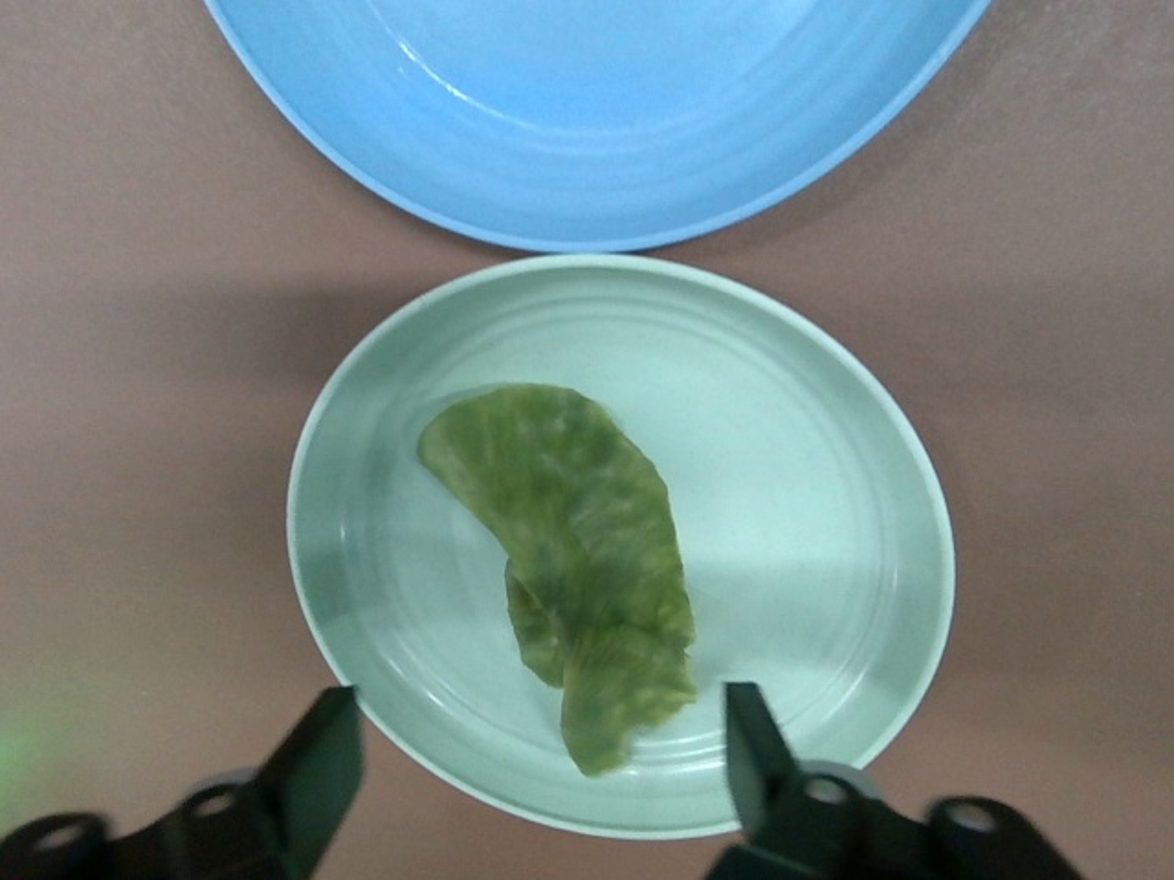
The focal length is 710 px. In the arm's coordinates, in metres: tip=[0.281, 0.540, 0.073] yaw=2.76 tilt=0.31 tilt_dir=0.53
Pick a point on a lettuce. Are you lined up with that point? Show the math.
Lettuce: at (569, 561)
Spot straight below the gripper: (589, 577)
Error right in the picture: about -0.006 m
Error up in the picture: about 0.006 m
Picture right, in the arm's axes = (cos(yaw), sin(yaw)) = (cos(2.76), sin(2.76)) = (-0.928, 0.372)
Picture up, in the arm's axes = (-sin(yaw), cos(yaw)) = (-0.372, -0.928)
Move = error right * picture right + error up * picture up = -0.006 * (-0.928, 0.372) + 0.006 * (-0.372, -0.928) = (0.003, -0.008) m
New position = tip + move = (0.281, 0.540) + (0.003, -0.008) = (0.284, 0.532) m
Distance to move = sqrt(0.003^2 + (-0.008)^2) = 0.009 m
Lined up (within 0.02 m)? 0.009 < 0.02, so yes
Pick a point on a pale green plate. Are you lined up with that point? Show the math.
Pale green plate: at (808, 494)
Spot straight below the gripper: (589, 577)
Error right in the picture: about 0.063 m
Error up in the picture: about 0.026 m
Picture right, in the arm's axes = (cos(yaw), sin(yaw)) = (cos(2.76), sin(2.76)) = (-0.928, 0.372)
Picture up, in the arm's axes = (-sin(yaw), cos(yaw)) = (-0.372, -0.928)
Move = error right * picture right + error up * picture up = 0.063 * (-0.928, 0.372) + 0.026 * (-0.372, -0.928) = (-0.068, -0.001) m
New position = tip + move = (0.281, 0.540) + (-0.068, -0.001) = (0.213, 0.539) m
Distance to move = sqrt((-0.068)^2 + (-0.001)^2) = 0.068 m
Lined up (within 0.02 m)? 0.068 >= 0.02, so no
